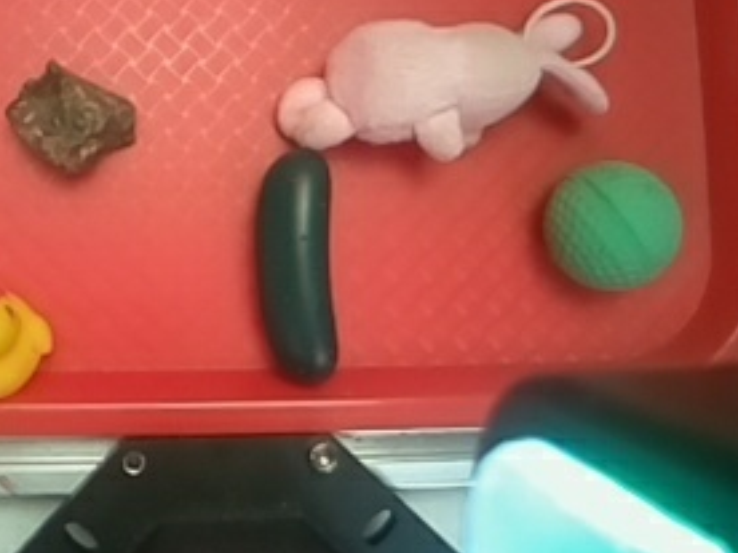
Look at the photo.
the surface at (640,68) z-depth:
330 millimeters
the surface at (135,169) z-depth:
284 millimeters
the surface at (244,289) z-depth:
294 millimeters
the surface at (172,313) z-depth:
288 millimeters
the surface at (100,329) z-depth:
282 millimeters
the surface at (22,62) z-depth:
273 millimeters
